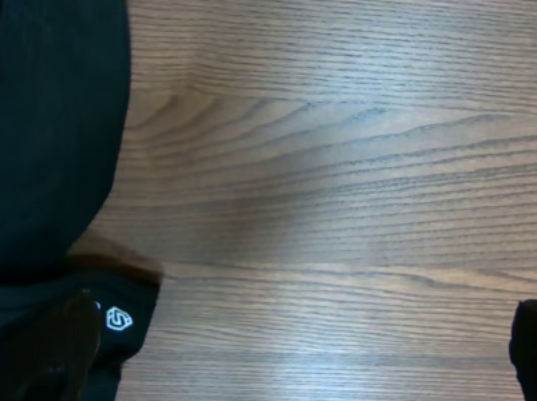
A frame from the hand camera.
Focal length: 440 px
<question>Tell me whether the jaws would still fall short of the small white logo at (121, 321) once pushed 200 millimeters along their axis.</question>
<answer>No</answer>
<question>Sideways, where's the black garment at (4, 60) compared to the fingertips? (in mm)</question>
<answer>Left 201 millimeters</answer>
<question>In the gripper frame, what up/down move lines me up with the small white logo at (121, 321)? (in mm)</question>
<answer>Down 168 millimeters</answer>
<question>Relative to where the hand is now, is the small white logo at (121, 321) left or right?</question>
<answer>Left</answer>
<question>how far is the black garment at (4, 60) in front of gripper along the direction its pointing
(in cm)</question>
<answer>Approximately 21.4 centimeters</answer>
